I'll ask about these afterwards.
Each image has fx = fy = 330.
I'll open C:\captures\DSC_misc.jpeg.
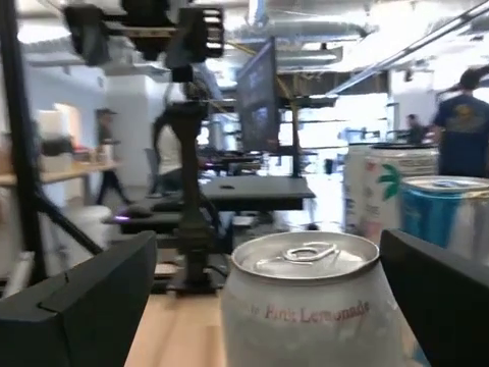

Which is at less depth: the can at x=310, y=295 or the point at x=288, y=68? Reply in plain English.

The closer one is the can at x=310, y=295.

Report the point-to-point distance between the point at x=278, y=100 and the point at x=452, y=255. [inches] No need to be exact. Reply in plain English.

I get 42 inches.

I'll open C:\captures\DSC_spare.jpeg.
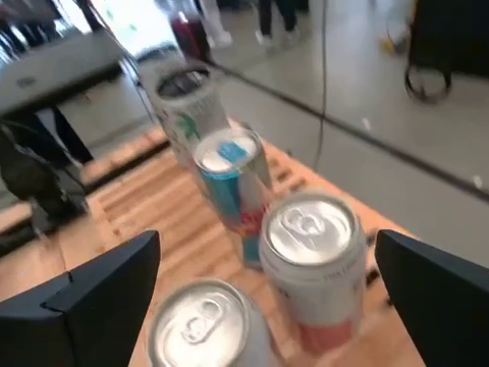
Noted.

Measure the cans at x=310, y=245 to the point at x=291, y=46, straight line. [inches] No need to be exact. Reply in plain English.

Straight line: 126 inches.

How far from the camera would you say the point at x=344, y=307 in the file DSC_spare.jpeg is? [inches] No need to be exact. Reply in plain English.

Around 8 inches.

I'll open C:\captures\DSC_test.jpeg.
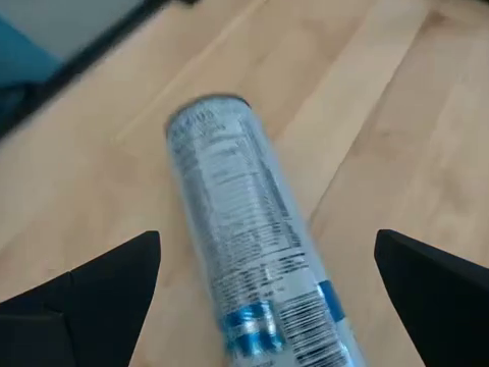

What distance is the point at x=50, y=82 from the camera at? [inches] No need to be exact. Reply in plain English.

I'd estimate 9 inches.

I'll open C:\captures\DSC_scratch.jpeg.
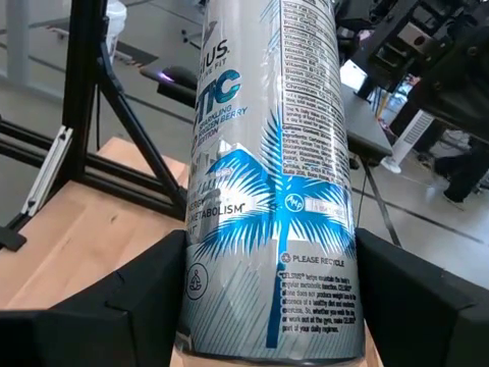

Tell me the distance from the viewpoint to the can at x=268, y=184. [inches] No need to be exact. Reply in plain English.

Approximately 3 inches.

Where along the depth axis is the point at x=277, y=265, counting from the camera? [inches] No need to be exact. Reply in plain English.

3 inches or so.

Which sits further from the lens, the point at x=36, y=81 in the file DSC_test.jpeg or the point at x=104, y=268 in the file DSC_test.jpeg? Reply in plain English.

The point at x=36, y=81 in the file DSC_test.jpeg, by depth.

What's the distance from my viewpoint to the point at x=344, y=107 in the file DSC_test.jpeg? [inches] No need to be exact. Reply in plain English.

That's 9 inches.

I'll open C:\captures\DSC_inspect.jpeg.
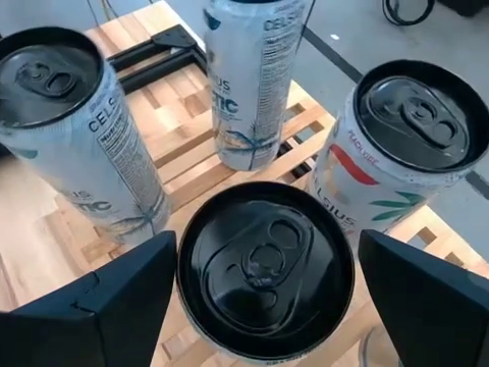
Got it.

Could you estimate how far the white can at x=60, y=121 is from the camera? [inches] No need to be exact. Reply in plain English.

Estimated at 5 inches.

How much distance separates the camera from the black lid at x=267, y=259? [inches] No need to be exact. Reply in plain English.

About 4 inches from the camera.

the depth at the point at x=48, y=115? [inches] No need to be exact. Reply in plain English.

Approximately 5 inches.

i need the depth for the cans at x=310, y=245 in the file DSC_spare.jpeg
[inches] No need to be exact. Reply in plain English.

The cans at x=310, y=245 in the file DSC_spare.jpeg sits about 7 inches away.

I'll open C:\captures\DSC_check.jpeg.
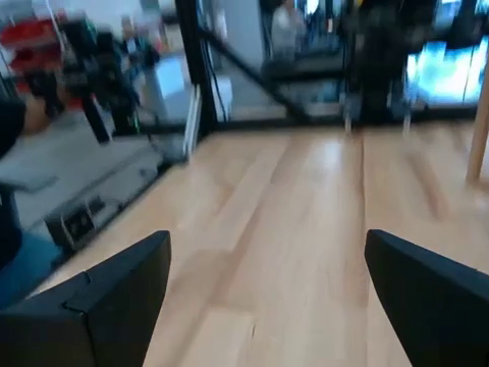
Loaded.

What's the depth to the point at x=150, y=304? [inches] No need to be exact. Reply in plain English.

I'd say 3 inches.

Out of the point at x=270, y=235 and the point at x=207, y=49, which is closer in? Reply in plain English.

The closer one is the point at x=270, y=235.

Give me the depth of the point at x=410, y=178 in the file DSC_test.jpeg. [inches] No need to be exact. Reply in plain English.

9 inches, roughly.

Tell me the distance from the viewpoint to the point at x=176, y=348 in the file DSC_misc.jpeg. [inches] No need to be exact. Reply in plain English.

It's about 21 inches away.

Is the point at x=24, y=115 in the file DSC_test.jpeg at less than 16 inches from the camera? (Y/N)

Y

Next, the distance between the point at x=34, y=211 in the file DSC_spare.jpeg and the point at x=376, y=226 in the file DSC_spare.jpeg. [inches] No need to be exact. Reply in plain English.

Just about 29 inches.

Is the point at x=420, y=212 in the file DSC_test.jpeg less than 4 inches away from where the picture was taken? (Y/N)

N

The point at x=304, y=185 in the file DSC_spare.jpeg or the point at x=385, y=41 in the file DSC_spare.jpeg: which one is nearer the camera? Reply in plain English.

The closer one is the point at x=304, y=185 in the file DSC_spare.jpeg.

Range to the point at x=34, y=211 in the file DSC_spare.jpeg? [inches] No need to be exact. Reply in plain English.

It's about 29 inches away.

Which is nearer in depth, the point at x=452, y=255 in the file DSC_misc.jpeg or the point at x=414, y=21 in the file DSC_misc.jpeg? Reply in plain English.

The closer one is the point at x=452, y=255 in the file DSC_misc.jpeg.

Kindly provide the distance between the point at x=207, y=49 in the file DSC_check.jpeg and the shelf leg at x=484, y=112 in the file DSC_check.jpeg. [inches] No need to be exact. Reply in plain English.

They're about 20 inches apart.

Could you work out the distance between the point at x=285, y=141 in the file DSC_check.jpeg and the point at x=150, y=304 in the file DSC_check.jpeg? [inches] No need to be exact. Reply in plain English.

They're about 23 inches apart.

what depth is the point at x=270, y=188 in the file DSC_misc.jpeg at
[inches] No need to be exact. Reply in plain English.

It's about 51 inches away.

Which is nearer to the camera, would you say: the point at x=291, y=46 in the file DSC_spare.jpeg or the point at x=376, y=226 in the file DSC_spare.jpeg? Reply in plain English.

It looks like the point at x=376, y=226 in the file DSC_spare.jpeg is nearer.

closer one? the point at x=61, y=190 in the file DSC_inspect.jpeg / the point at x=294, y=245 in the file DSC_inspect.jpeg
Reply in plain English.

The point at x=294, y=245 in the file DSC_inspect.jpeg, by the look of it.

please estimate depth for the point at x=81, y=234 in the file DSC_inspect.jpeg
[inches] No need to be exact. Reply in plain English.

Maybe 10 inches.

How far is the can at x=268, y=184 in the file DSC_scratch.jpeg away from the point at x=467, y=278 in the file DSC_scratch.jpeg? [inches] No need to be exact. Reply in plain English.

That's roughly 114 inches.

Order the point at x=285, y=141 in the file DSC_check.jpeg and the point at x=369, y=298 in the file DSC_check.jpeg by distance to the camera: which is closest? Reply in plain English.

Looks like the point at x=369, y=298 in the file DSC_check.jpeg.

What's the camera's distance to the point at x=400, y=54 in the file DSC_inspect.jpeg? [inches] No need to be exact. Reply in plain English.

Around 69 inches.

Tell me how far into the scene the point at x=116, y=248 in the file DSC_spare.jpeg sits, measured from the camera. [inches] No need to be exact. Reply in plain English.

It's 4 inches away.

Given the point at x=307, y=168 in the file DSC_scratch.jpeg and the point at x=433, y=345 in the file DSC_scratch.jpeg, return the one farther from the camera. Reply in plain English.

The farther one is the point at x=307, y=168 in the file DSC_scratch.jpeg.

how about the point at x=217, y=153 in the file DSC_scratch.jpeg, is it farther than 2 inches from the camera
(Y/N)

Y

